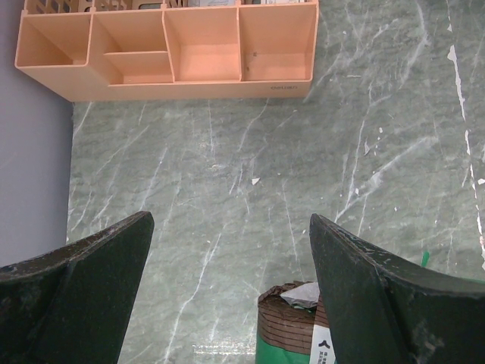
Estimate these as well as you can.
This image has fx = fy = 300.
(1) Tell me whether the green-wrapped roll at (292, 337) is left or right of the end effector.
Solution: Right
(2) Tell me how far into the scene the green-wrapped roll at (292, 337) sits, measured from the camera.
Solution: 23.9cm
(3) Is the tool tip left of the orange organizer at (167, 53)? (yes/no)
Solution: No
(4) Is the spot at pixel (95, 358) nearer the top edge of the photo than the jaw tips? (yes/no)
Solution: No
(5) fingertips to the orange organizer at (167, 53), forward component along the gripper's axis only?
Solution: 25.0cm
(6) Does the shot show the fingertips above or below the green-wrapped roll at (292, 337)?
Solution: Above
